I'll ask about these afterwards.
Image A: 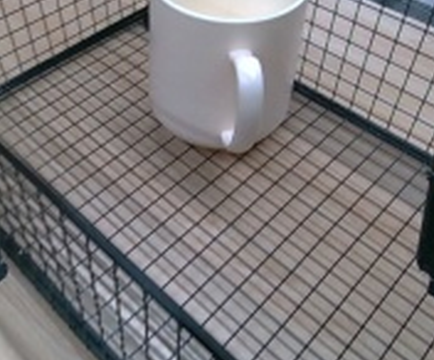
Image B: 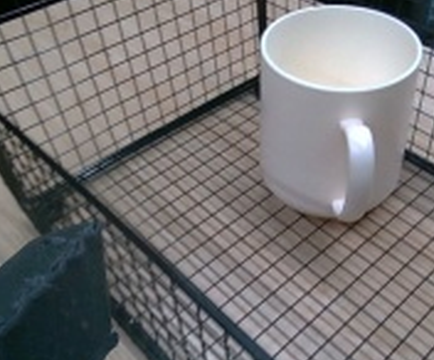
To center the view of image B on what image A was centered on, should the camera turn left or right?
Right

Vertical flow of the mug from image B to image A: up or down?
Up

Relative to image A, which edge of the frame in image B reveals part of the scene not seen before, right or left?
Left

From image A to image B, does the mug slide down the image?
Yes

